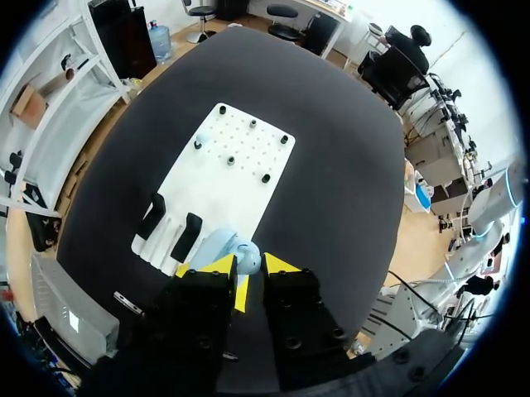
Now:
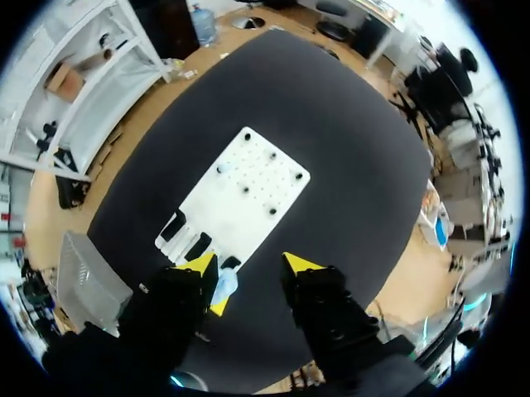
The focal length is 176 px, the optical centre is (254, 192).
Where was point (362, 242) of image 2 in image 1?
[364, 199]
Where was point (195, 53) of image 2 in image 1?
[153, 71]
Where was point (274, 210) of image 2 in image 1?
[267, 176]
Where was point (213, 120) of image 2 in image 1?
[183, 102]
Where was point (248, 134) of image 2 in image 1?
[222, 107]
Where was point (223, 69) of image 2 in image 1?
[188, 60]
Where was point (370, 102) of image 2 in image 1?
[333, 74]
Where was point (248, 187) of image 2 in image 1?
[232, 157]
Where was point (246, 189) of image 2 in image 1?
[231, 160]
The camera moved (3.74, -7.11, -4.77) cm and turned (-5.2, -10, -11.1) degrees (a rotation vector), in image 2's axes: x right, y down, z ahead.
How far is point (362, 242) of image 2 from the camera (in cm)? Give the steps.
Match in image 1: (364, 199)
Lens distortion: too large to triangulate
Depth by eye ≈ 31.3 cm
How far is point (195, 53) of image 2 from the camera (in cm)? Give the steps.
Match in image 1: (153, 71)
Lens distortion: too large to triangulate
Depth by eye ≈ 119.6 cm
